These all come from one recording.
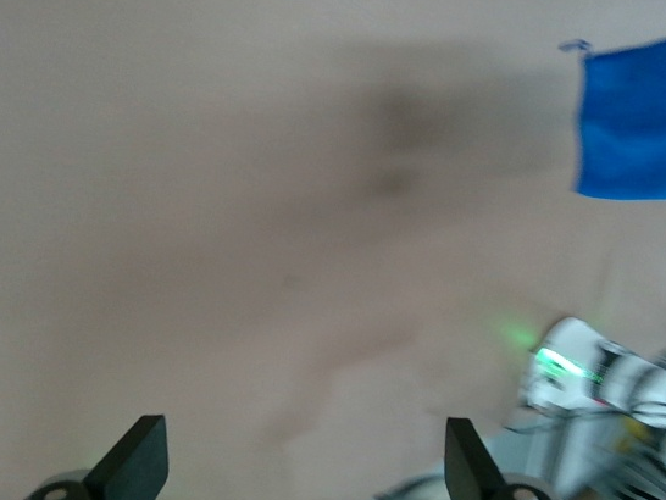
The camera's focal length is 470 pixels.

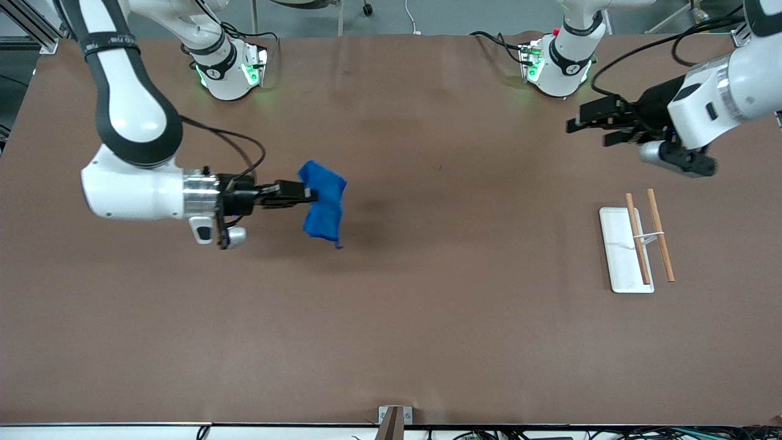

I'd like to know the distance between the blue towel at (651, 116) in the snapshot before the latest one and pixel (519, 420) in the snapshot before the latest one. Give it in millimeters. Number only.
820
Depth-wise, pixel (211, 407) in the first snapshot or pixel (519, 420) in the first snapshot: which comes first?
pixel (211, 407) in the first snapshot
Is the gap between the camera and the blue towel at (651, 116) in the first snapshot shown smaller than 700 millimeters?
yes
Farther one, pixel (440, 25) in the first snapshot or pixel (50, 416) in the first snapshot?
pixel (440, 25) in the first snapshot
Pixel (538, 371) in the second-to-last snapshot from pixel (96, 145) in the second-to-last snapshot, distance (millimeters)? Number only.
1003
